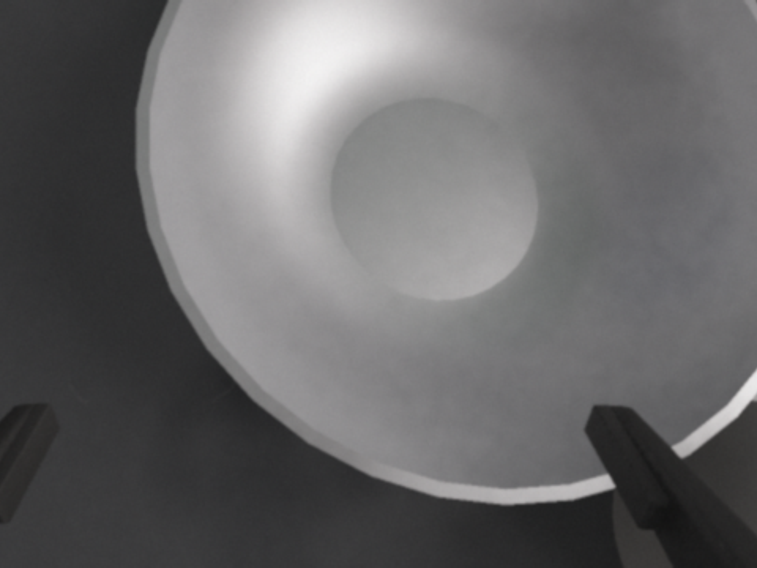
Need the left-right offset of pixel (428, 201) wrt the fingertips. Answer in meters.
0.036 m to the right

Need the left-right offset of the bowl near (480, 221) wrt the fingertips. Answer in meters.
0.053 m to the right

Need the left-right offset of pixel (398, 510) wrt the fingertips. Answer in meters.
0.025 m to the right

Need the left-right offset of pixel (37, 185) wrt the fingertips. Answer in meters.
0.089 m to the left

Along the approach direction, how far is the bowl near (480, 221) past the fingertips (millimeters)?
98 mm

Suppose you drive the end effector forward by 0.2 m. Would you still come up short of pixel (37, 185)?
no

